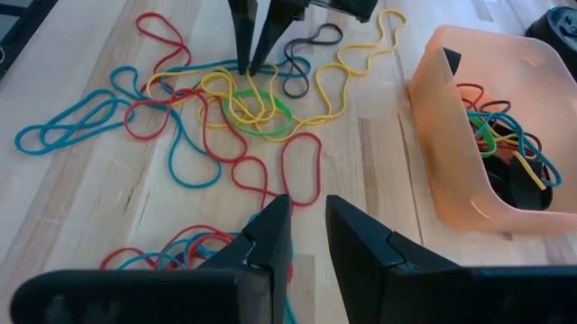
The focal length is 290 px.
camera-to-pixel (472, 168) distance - 207 millimetres
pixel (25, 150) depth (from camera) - 219 millimetres
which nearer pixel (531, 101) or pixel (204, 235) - pixel (204, 235)
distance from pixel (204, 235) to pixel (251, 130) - 100 millimetres
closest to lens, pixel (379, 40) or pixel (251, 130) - pixel (251, 130)
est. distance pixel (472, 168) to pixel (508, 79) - 184 millimetres
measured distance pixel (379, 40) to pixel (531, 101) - 172 millimetres
